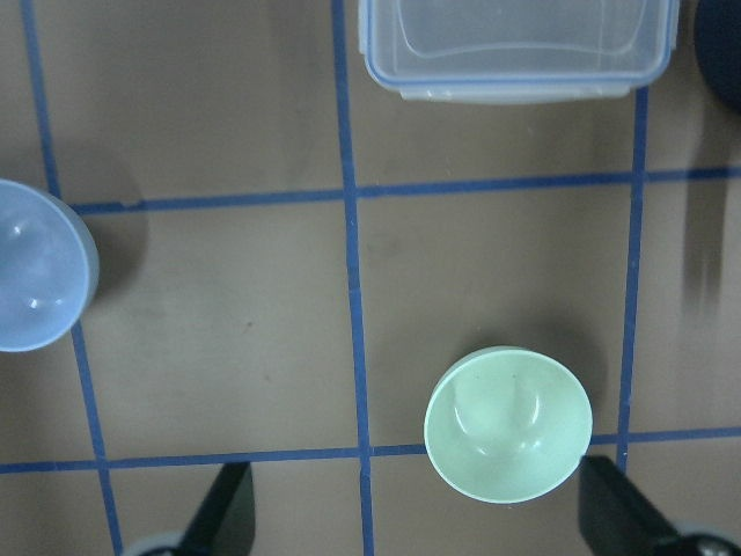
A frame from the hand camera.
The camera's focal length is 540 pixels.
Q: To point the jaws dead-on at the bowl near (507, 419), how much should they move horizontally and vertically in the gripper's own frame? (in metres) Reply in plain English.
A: In the end effector's frame, pointing the fingers straight at the bowl near (507, 419) calls for a shift of 0.107 metres to the right and 0.103 metres down.
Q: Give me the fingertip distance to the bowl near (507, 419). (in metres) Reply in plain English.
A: The gap from the gripper tips to the bowl near (507, 419) is around 0.342 metres.
